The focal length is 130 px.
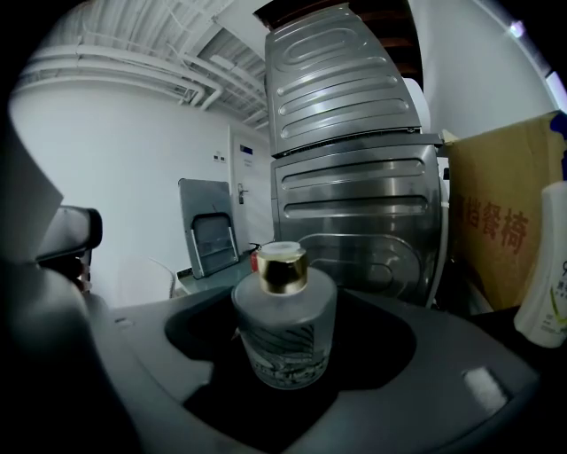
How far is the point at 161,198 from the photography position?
1.126m

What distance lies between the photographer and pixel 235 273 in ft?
4.849

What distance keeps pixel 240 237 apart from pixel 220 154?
1.302 meters

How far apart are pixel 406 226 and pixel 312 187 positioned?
0.908 feet

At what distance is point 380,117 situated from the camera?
0.812 ft

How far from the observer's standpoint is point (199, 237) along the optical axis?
132.0cm

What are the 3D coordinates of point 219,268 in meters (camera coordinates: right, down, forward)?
(-0.811, 0.539, 1.505)

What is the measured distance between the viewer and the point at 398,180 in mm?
261

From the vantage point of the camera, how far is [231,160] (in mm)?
1879

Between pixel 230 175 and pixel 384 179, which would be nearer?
pixel 384 179

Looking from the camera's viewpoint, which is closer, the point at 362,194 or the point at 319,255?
the point at 362,194

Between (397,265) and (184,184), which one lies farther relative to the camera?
(184,184)

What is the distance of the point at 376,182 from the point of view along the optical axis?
29.1cm

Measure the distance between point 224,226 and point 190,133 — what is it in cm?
131.6

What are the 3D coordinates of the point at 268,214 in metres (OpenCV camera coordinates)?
(-0.322, -0.209, 2.645)

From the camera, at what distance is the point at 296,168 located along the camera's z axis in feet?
1.311

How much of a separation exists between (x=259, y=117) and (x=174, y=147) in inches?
58.39
